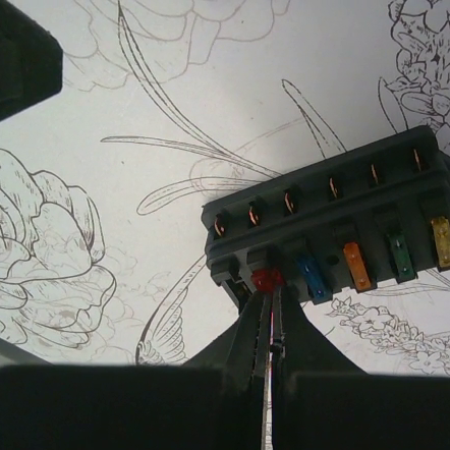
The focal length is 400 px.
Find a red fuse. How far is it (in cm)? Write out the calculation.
Location: (267, 280)
Endpoints: (251, 280), (283, 280)
Span in the image = 283 - 251 = 32 px
Physical span ~ 1.2 cm
Distance = focal length * physical span / span in the image = 400 * 1.2 / 32 = 15.0 cm
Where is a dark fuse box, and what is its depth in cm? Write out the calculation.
Location: (357, 219)
Endpoints: (319, 162), (364, 290)
Span in the image = sqrt((364 - 319)**2 + (290 - 162)**2) = 136 px
Physical span ~ 5.1 cm
Distance = focal length * physical span / span in the image = 400 * 5.1 / 136 = 15.0 cm
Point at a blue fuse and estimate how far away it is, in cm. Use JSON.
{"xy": [307, 265], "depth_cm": 14.5}
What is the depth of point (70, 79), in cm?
13.8
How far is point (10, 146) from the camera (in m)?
0.155
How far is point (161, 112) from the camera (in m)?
0.144
